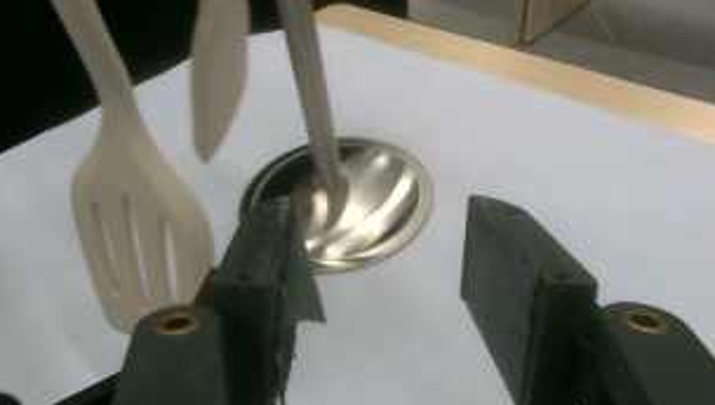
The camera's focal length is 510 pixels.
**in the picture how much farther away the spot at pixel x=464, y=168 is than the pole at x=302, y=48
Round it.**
9 centimetres.

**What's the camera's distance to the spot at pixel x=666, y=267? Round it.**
31 centimetres.

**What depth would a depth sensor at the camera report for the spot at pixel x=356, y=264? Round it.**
33 centimetres.

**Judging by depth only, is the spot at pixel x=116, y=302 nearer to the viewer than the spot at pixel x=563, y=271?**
No.

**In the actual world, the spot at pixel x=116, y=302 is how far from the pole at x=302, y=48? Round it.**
17 centimetres.

